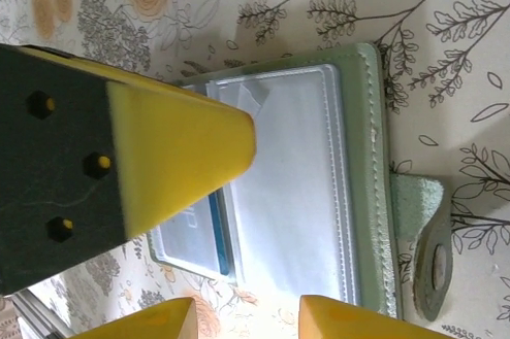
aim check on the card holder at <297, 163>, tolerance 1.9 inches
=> Yes
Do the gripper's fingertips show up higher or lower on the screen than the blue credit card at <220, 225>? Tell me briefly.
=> In the image, the gripper's fingertips appear lower than the blue credit card at <220, 225>.
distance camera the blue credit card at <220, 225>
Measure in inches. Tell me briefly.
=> The depth is 7.4 inches.
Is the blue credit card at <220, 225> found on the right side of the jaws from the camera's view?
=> No
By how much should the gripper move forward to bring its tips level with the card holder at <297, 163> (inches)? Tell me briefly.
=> 2.4 inches from the fingertips.
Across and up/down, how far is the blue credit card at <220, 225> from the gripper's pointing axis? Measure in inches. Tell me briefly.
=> The gripper should go 0.4 inches left and 1.3 inches down.
